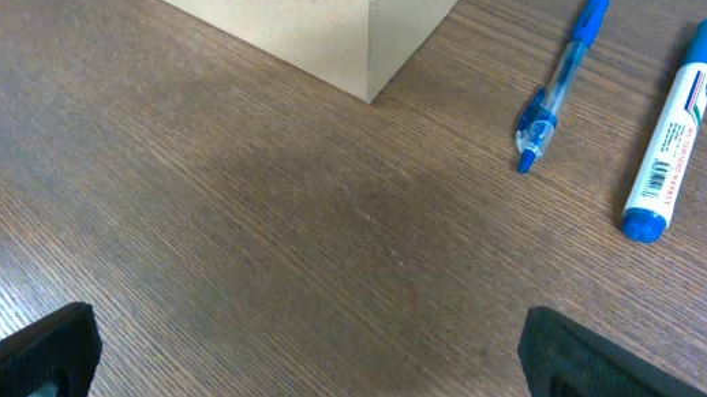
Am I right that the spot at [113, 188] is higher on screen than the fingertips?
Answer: yes
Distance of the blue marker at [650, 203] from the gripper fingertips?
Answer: approximately 0.163 metres
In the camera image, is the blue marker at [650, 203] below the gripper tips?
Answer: no
